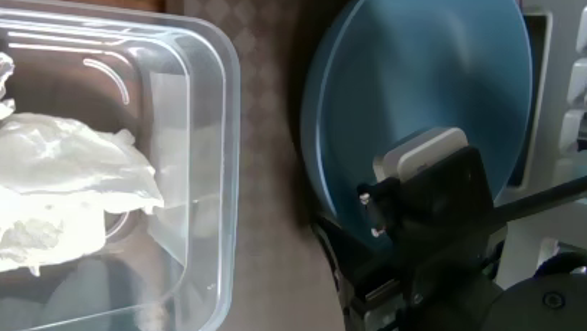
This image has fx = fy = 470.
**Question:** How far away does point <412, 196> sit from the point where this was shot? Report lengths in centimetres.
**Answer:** 21.7 centimetres.

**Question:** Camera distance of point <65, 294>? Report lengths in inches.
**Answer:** 10.0 inches.

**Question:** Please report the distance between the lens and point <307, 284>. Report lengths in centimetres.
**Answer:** 34.8 centimetres.

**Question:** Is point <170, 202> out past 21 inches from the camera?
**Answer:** Nope.

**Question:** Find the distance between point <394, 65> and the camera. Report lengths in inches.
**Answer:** 13.7 inches.

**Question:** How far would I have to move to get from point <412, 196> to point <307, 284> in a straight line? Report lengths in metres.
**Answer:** 0.157 metres.

